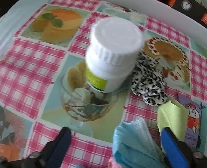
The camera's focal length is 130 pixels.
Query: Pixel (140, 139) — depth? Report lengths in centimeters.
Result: approx. 14.1 centimeters
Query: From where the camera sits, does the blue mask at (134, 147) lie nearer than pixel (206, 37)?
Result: yes
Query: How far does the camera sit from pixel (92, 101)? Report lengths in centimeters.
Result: approx. 18.3 centimeters
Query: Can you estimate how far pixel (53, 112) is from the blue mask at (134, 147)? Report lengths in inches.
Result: approx. 4.6 inches
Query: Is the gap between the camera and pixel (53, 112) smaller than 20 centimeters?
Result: yes
